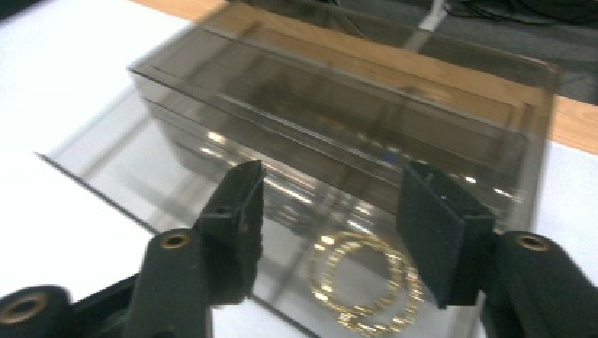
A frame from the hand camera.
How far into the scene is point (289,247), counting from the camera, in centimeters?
23.4cm.

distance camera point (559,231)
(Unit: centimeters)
23.2cm.

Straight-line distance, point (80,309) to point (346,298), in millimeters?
179mm.

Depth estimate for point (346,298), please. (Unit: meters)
0.212m.

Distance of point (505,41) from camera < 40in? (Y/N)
N.

